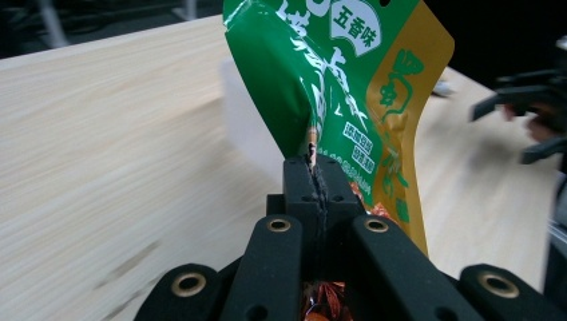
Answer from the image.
[INFO] nearer the camera, pixel (447, 95) or pixel (314, 250): pixel (314, 250)
[INFO] measured distance pixel (447, 95) to pixel (302, 83) (mm): 498
[INFO] depth to pixel (32, 236) (mm): 225
[INFO] pixel (234, 203) camera depth (mm): 281
[INFO] pixel (134, 114) behind pixel (302, 83) (depth) (mm): 214
[INFO] camera depth of pixel (129, 147) (mm): 297
